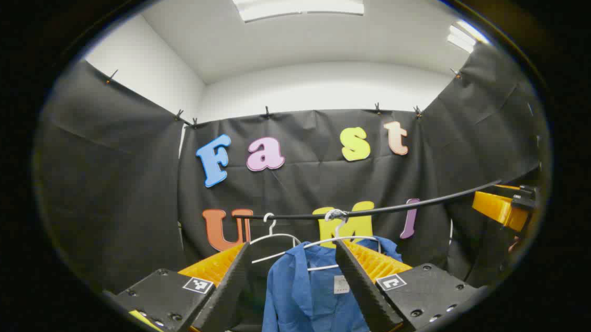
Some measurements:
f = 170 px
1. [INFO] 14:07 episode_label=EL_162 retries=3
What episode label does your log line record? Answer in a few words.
Episode label EL_162
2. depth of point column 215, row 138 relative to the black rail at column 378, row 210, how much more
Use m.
The gap is 0.649 metres.
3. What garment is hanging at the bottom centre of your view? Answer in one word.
Shirt
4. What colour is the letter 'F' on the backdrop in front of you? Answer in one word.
Blue
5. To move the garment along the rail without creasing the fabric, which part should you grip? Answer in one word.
Hanger
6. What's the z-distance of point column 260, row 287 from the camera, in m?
Approximately 0.650 metres.
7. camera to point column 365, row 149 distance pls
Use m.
Looks like 0.943 metres.
